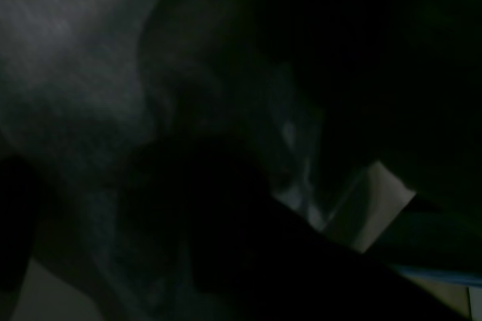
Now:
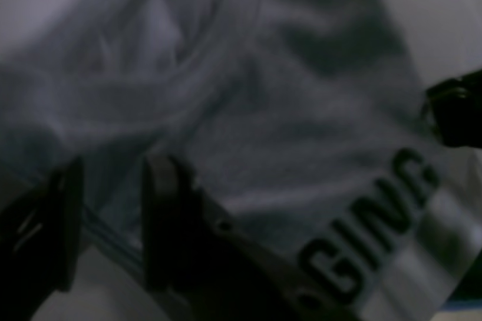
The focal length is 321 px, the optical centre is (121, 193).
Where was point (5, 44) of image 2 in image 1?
out of view
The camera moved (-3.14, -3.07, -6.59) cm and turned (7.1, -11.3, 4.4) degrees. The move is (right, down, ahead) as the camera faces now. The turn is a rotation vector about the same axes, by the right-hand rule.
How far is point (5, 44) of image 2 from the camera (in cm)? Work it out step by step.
In image 1: out of view, so can't triangulate
Depth ≈ 17.5 cm
